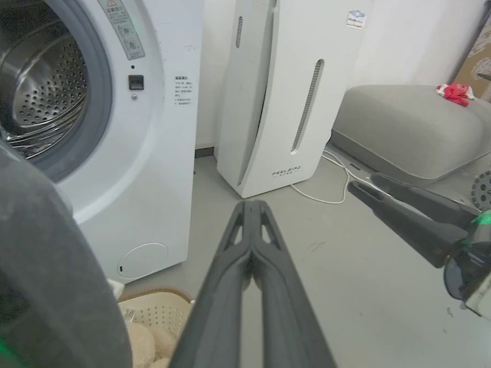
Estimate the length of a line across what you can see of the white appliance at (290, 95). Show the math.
True size ≈ 40.0 cm
Edge pixels: (224, 85), (339, 103)
Size in pixels = sqrt((339 - 224)^2 + (103 - 85)^2) = 116 px
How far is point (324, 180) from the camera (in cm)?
122.0
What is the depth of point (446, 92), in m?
1.622
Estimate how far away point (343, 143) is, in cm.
150.5
